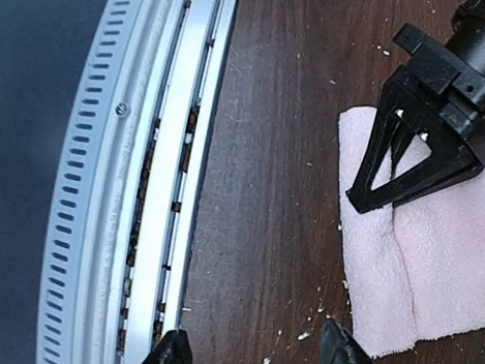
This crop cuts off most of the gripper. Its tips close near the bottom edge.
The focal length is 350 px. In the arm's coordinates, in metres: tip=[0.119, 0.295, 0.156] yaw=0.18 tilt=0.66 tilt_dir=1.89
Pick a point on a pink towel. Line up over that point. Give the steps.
Pink towel: at (435, 267)
Spot straight below the gripper: (280, 287)
Error right in the picture ≈ 0.105 m
Error up in the picture ≈ 0.008 m
Picture right, in the arm's axes = (cos(yaw), sin(yaw)) = (cos(0.18), sin(0.18)) = (0.984, 0.179)
Picture up, in the arm's axes = (-sin(yaw), cos(yaw)) = (-0.179, 0.984)
Move = error right * picture right + error up * picture up = 0.105 * (0.984, 0.179) + 0.008 * (-0.179, 0.984) = (0.102, 0.027) m
Target = tip + move = (0.119, 0.295) + (0.102, 0.027) = (0.221, 0.322) m
Distance to move = sqrt(0.102^2 + 0.027^2) = 0.106 m
Lined up before moving (within 0.02 m)? 0.106 >= 0.02, so no
